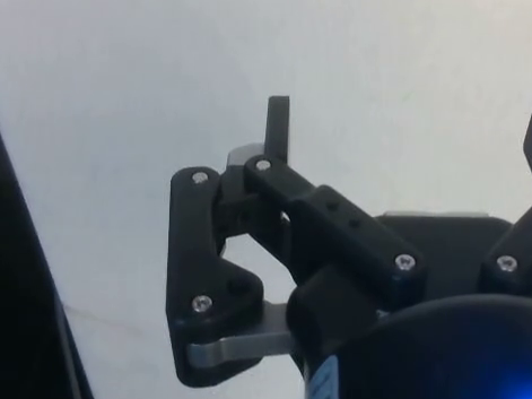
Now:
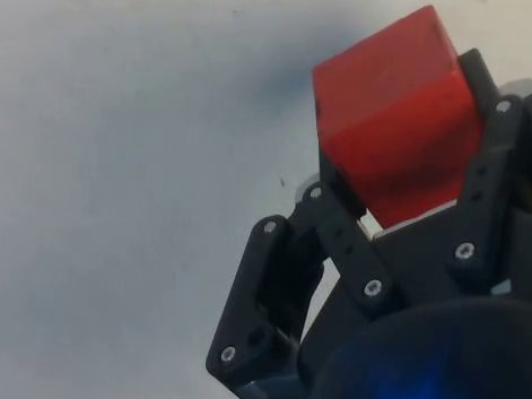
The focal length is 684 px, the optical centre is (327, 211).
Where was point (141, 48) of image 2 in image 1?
out of view
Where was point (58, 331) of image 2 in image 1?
[190, 102]
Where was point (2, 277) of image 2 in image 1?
[159, 41]
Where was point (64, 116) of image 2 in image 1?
out of view
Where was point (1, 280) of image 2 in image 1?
[158, 44]
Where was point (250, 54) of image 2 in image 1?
out of view
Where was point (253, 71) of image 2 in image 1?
out of view
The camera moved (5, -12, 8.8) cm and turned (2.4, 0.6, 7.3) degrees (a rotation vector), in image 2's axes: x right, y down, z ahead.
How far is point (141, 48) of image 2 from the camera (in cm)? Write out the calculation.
Match in image 1: out of view, so can't triangulate
Estimated depth ≈ 31.4 cm
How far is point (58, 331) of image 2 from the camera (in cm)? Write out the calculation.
Match in image 1: (190, 102)
Lens distortion: small
Without the rotation = (190, 102) rotated by (-2.4, -0.6, -7.3) degrees = (172, 150)
Shift in y = 150 - 331 = -181 px
Pixels from centre = 150 - 211 = -61 px
Depth = (focal length · move down - pixels from centre · move ahead) / shift = (684 · (-12) - (-61) · 8.8) / (-181) = (-8208 - (-536.8)) / (-181) = -7671.2 / (-181) = 42.4 cm
